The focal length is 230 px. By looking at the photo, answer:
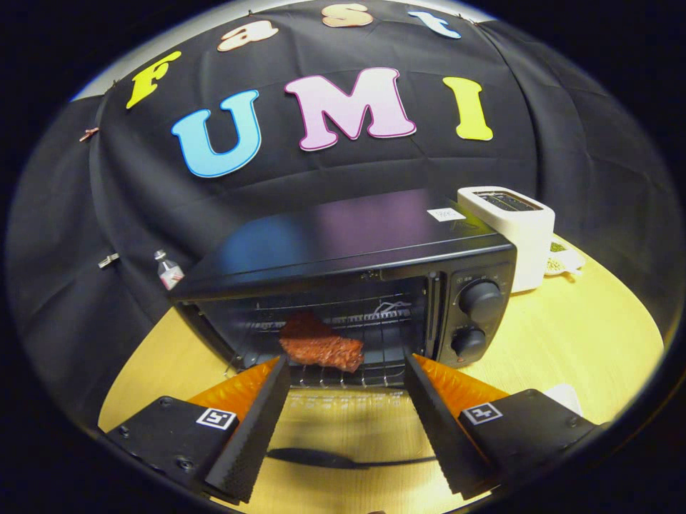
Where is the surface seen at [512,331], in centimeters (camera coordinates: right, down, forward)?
(24.2, 11.9, 25.2)

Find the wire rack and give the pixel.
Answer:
(372, 325)

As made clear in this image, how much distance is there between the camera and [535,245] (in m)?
0.259

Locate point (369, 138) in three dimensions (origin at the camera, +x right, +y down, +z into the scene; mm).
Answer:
(74, -393, 594)

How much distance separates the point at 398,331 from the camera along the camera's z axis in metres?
0.295

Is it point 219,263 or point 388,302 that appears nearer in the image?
point 219,263

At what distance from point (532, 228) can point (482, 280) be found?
20.0cm

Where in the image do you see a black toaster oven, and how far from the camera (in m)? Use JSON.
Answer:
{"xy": [351, 257], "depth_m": 0.173}

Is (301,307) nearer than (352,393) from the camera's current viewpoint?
No

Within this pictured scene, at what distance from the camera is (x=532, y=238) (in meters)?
0.254

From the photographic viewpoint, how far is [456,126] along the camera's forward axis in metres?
0.566

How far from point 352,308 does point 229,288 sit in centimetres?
21.1

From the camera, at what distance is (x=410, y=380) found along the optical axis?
0.119 metres

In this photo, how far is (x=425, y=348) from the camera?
0.674 feet

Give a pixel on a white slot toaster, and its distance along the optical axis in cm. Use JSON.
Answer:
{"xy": [511, 232], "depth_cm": 26.2}

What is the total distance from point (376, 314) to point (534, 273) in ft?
0.900

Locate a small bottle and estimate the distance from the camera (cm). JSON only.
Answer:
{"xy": [168, 272], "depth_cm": 44.0}

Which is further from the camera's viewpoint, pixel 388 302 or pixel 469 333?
pixel 388 302

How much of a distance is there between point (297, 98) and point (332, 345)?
71.9 cm

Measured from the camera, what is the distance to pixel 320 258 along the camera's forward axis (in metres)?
0.183

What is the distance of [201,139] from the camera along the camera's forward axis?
552 mm
